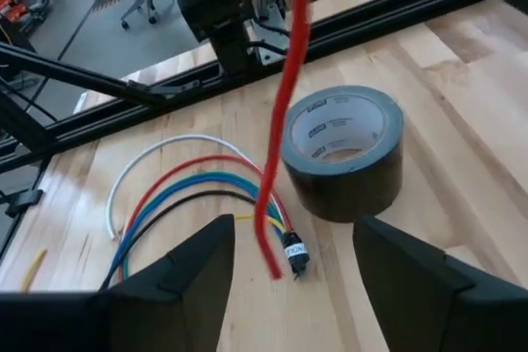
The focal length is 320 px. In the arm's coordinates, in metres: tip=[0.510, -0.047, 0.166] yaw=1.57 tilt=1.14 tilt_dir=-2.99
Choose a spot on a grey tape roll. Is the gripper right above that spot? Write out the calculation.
Grey tape roll: at (346, 118)
Where the gripper would land: (355, 351)
Offset right in the picture ~ 0.033 m (as if seen from straight overhead; perspective puts the point's pixel left of the landing spot)
Offset up in the picture ~ 0.182 m
Picture right, in the arm's axes = (cos(yaw), sin(yaw)) = (cos(1.57), sin(1.57)) = (0.001, 1.000)
Picture up, in the arm's axes = (-sin(yaw), cos(yaw)) = (-1.000, 0.001)
Move = offset right * picture right + offset up * picture up = 0.033 * (0.001, 1.000) + 0.182 * (-1.000, 0.001) = (-0.182, 0.033) m
New position = tip + move = (0.510, -0.047) + (-0.182, 0.033) = (0.328, -0.014) m
Distance to move = sqrt((-0.182)**2 + 0.033**2) = 0.185 m
Lined up (within 0.02 m)? 0.185 >= 0.02, so no
